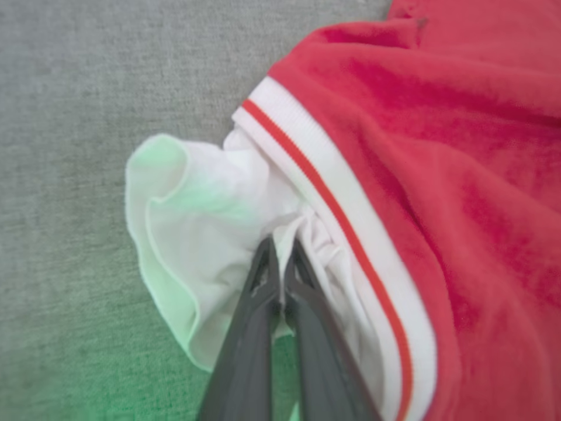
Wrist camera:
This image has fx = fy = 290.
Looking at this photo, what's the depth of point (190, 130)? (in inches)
Close to 4.1in.

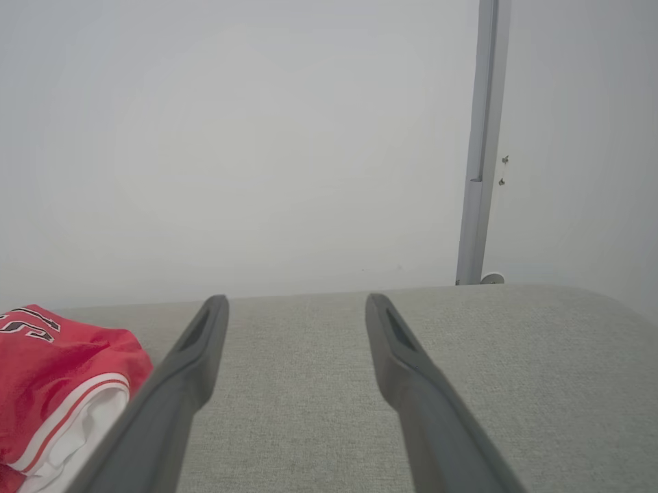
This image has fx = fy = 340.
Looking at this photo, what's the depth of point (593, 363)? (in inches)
Close to 12.6in.

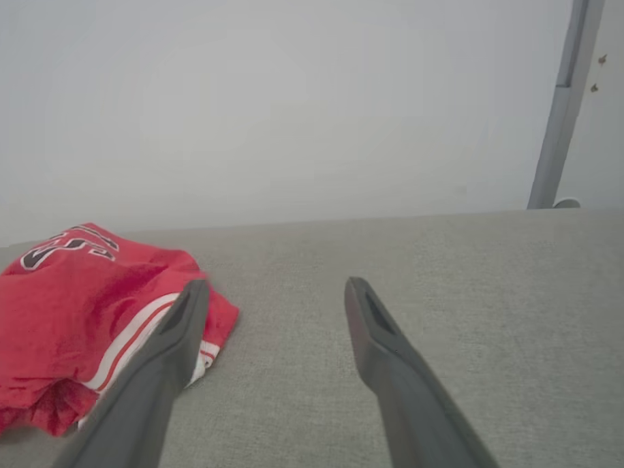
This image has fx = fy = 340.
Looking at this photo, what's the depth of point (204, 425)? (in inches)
Close to 8.6in.

